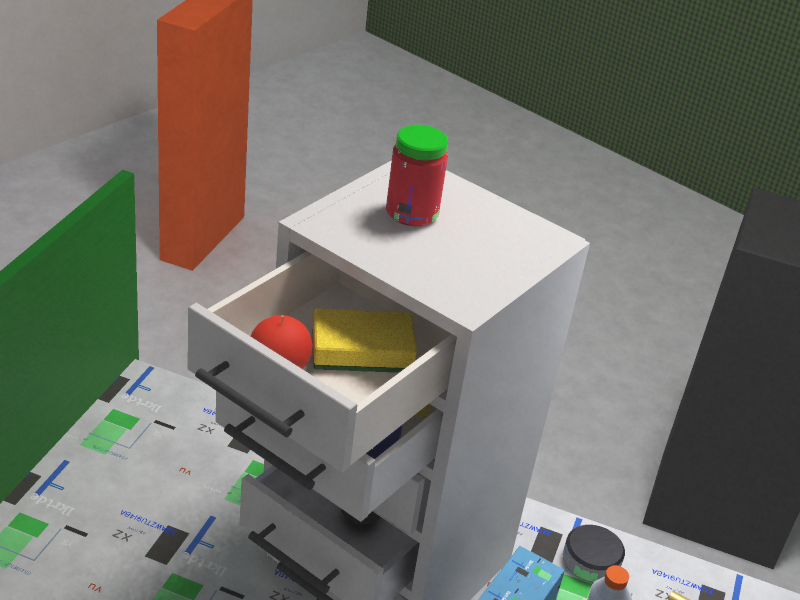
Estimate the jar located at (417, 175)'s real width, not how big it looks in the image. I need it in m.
0.06 m
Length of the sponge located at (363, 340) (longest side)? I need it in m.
0.11 m
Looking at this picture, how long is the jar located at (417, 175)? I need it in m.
0.11 m
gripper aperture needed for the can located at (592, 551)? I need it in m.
0.08 m
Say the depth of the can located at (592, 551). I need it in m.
1.70 m
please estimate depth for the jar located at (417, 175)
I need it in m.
1.32 m
